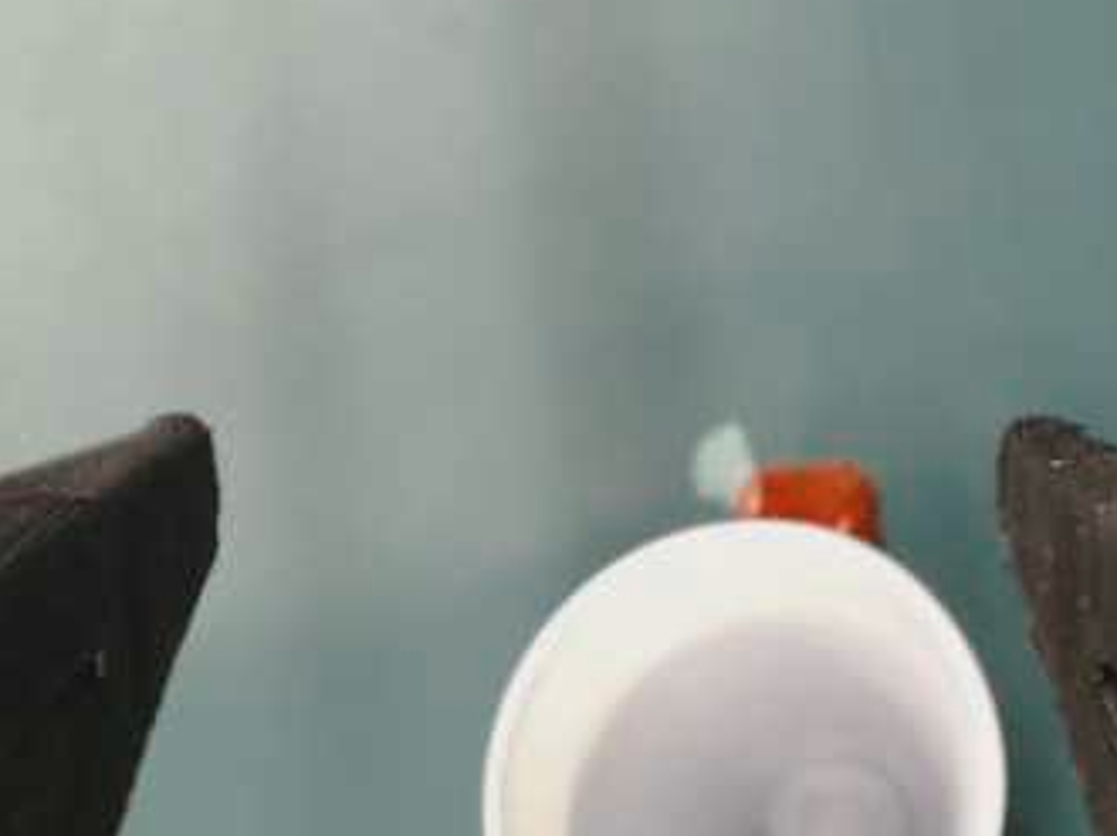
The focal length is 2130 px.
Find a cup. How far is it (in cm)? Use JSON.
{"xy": [746, 797], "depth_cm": 38.7}
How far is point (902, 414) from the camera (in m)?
0.429
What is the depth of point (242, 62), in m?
0.488
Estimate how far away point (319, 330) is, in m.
0.457
